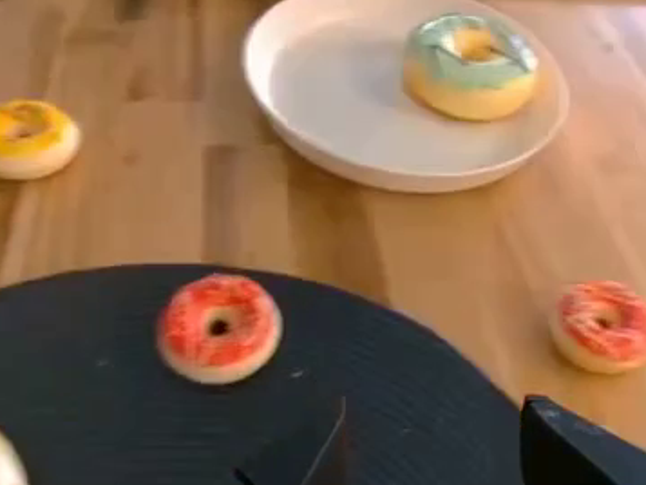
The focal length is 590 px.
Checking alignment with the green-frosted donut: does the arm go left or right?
Right.
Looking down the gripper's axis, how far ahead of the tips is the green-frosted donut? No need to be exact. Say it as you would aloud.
Twenty-seven centimetres.
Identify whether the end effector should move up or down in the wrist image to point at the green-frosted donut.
Up.
